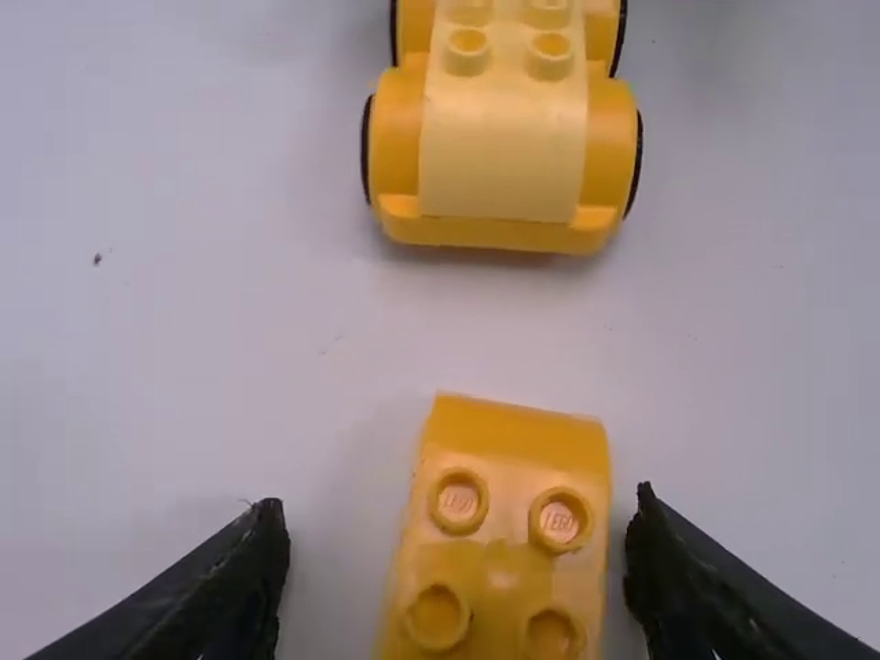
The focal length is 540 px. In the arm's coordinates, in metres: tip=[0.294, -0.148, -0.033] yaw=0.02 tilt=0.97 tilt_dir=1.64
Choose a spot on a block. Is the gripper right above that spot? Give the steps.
Block: at (506, 586)
Going straight down, the gripper lands at: (454, 530)
Offset right in the picture ≈ 0.009 m
Offset up in the picture ≈ -0.010 m
Picture right, in the arm's axes = (cos(yaw), sin(yaw)) = (cos(0.02), sin(0.02)) = (1.000, 0.020)
Picture up, in the arm's axes = (-sin(yaw), cos(yaw)) = (-0.020, 1.000)
Move = offset right * picture right + offset up * picture up = 0.009 * (1.000, 0.020) + (-0.010) * (-0.020, 1.000) = (0.009, -0.010) m
Target = tip + move = (0.294, -0.148) + (0.009, -0.010) = (0.303, -0.158) m
Length of the move = sqrt(0.009^2 + (-0.010)^2) = 0.013 m
Lined up (within 0.02 m)? 0.013 < 0.02, so yes
